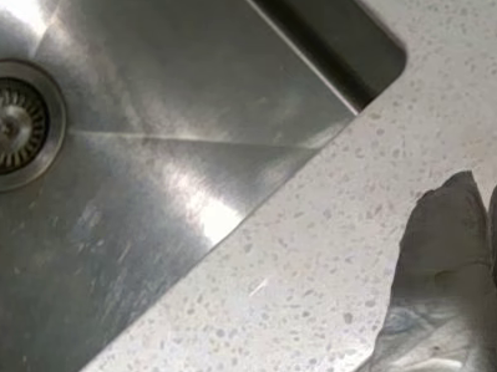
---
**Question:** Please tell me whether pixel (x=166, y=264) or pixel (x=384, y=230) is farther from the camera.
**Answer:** pixel (x=166, y=264)

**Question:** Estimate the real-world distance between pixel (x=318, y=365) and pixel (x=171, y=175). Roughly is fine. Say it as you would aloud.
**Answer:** twenty-nine centimetres

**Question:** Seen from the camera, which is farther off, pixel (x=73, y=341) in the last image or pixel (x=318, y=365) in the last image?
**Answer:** pixel (x=73, y=341) in the last image

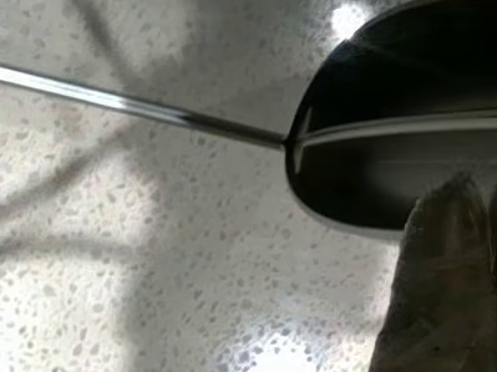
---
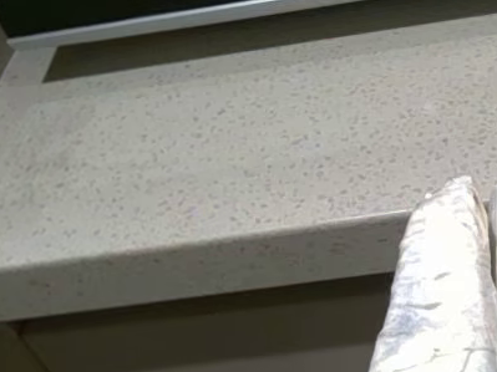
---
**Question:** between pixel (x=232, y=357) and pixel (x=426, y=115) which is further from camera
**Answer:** pixel (x=232, y=357)

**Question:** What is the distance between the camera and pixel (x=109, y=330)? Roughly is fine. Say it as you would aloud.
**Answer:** forty-six centimetres

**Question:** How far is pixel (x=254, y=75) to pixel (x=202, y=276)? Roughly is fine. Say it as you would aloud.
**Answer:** thirteen centimetres

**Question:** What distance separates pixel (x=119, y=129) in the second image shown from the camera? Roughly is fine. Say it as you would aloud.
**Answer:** thirty-two centimetres

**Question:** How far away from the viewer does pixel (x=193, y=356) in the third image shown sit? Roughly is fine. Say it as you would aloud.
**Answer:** forty-seven centimetres

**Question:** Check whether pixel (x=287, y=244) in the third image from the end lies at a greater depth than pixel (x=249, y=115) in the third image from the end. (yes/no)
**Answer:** no

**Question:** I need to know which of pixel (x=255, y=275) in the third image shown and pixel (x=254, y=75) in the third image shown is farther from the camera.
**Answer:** pixel (x=254, y=75) in the third image shown

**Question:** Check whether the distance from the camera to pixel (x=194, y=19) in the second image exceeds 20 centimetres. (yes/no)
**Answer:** yes

